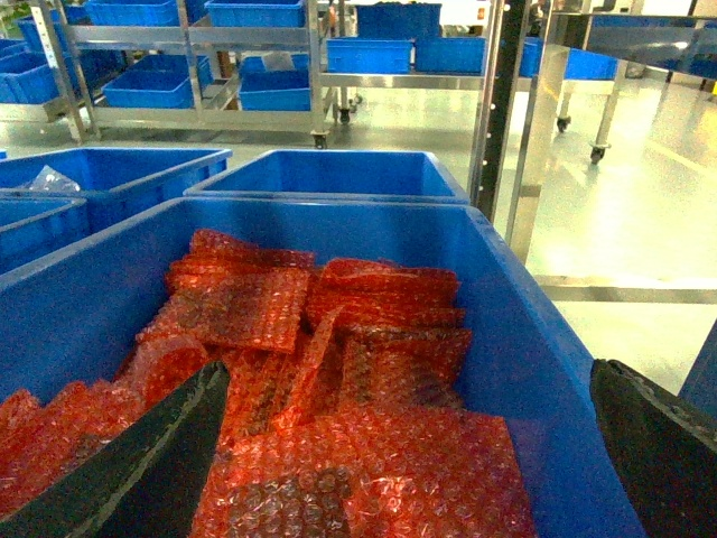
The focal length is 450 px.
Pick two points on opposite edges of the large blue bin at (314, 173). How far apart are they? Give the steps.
Real span ≈ 34.4 cm
Edge pixels: (226, 171), (454, 178)
Apparent span = √((454 − 226)² + (178 − 171)²) = 228 px
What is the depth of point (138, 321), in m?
0.417
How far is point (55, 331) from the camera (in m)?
0.315
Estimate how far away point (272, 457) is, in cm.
24.9
